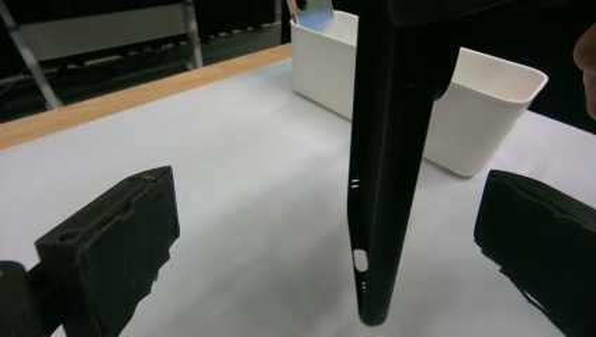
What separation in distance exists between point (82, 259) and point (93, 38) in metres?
1.744

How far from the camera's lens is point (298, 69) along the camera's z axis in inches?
15.76

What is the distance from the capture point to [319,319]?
0.201m

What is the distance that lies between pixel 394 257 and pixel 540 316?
18.4 centimetres

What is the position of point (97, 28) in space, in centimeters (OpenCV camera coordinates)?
(-92.0, -64.7, 139.5)

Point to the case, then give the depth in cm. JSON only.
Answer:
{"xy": [387, 162], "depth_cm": 8.8}

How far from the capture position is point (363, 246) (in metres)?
0.165

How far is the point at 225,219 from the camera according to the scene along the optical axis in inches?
10.18

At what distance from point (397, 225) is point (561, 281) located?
1.66 inches

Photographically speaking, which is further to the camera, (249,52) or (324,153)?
(249,52)

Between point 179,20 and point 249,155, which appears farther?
point 179,20

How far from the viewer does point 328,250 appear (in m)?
0.241

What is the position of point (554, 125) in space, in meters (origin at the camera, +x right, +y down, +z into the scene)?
(0.351, -0.059, 0.411)

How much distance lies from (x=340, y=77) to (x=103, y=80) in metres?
1.830

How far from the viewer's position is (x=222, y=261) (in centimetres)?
22.8

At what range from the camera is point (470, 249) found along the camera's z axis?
250 mm

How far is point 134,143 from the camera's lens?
32.9 centimetres

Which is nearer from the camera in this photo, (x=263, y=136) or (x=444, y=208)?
(x=444, y=208)
